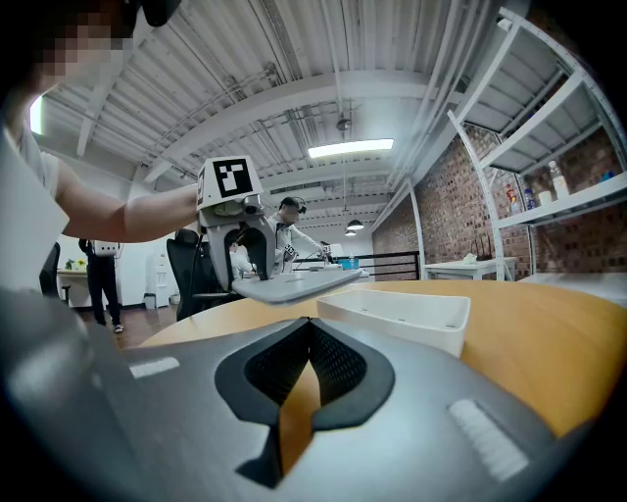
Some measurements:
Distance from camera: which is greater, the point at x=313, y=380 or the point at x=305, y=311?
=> The point at x=305, y=311 is farther.
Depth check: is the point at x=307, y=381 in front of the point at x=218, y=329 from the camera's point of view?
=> Yep
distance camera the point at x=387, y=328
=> The camera is 0.161 m from the point at x=387, y=328.
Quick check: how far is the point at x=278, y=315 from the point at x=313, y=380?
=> Just about 0.269 m.
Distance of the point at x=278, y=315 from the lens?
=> Depth: 0.399 m.
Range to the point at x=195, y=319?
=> About 0.343 m.
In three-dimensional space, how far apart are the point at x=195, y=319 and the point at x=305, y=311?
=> Close to 0.333 m.
